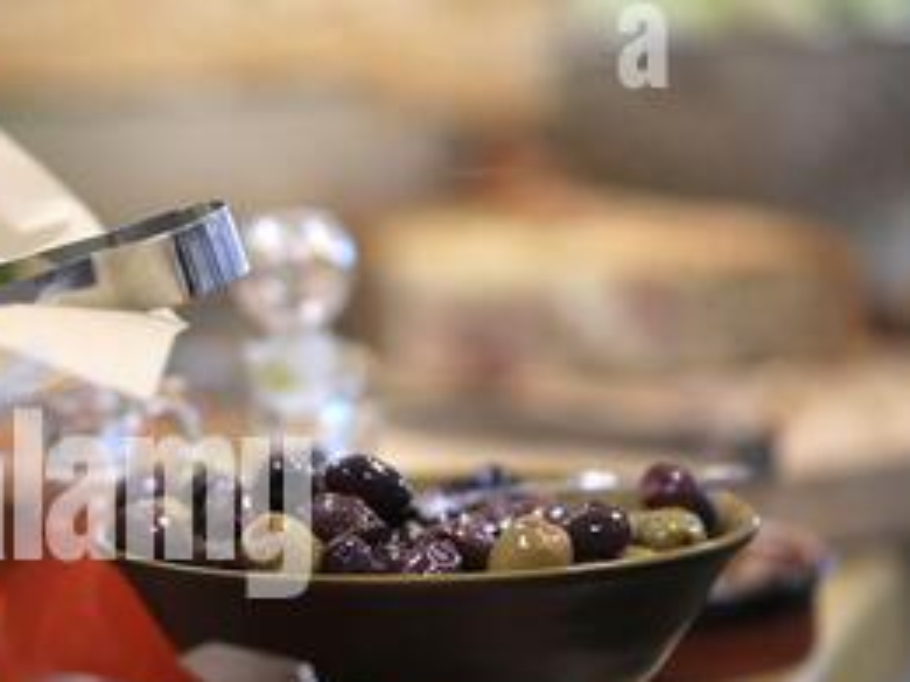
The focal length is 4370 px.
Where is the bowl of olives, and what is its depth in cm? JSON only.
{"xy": [442, 575], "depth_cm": 131.6}
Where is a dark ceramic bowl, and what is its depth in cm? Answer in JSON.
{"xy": [463, 631], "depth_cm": 131.5}
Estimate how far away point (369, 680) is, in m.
1.324
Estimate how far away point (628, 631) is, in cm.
134.5
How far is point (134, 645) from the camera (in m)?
1.443
